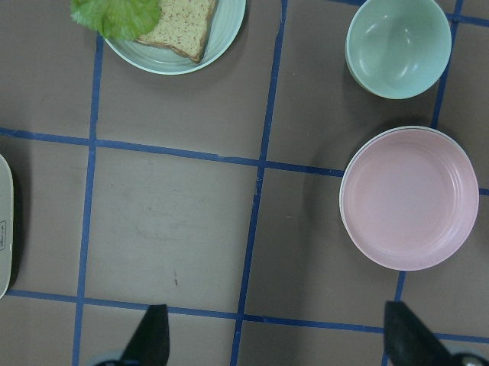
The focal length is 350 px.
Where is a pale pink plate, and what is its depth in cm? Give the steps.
Pixel: (409, 190)
Opposite edges: (346, 230), (472, 167)
Size in pixels = sqrt((472 - 346)^2 + (230 - 167)^2) = 141 px
Physical size: about 19.9 cm
Depth = focal length * physical size / size in pixels = 350 * 19.9 / 141 = 49.4 cm
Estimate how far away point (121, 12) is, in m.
0.451
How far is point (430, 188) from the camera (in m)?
0.527
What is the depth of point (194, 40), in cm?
46.8
